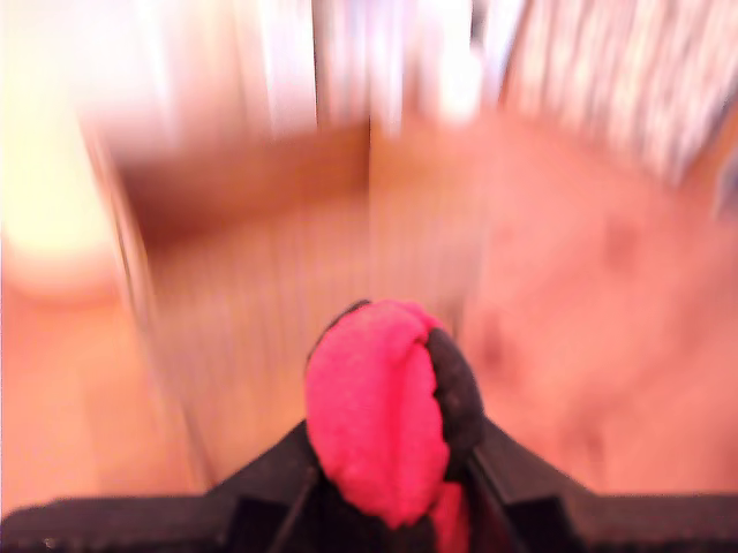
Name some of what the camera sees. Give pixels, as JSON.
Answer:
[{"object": "blurred brown cardboard dice tower", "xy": [287, 278]}]

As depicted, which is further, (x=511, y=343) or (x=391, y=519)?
(x=511, y=343)

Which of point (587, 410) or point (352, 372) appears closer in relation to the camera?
point (352, 372)

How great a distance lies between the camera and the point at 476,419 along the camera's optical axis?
0.092m

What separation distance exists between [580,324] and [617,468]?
131 mm

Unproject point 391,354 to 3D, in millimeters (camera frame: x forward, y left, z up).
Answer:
(85, -3, -12)

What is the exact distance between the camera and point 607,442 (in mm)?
348

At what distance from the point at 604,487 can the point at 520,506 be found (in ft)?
0.984

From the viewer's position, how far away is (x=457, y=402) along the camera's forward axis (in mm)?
89

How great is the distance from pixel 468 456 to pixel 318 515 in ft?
0.089

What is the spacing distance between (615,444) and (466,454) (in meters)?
0.306

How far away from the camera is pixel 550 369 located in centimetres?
39.6

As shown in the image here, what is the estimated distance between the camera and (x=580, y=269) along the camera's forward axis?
489 mm

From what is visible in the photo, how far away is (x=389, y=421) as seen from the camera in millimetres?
82

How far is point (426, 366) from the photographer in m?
0.089

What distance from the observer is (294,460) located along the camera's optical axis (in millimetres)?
88

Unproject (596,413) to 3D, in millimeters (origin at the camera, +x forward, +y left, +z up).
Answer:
(366, -157, -93)
